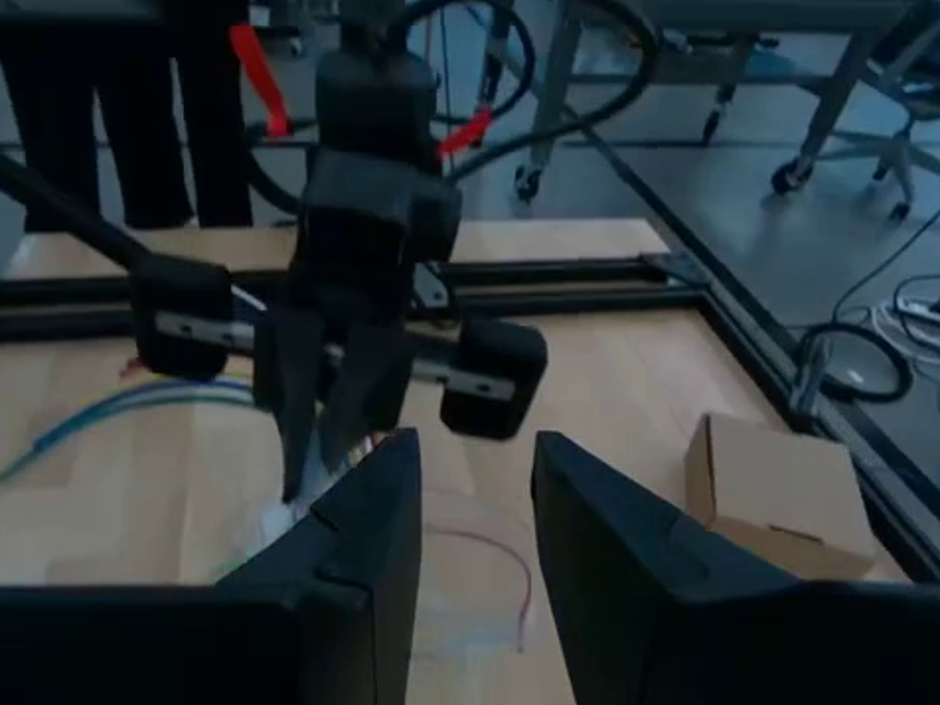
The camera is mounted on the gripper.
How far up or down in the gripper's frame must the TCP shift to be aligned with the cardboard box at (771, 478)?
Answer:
down 18.6 centimetres
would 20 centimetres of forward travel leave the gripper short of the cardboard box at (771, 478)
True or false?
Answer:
true
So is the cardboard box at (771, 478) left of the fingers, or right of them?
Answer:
right
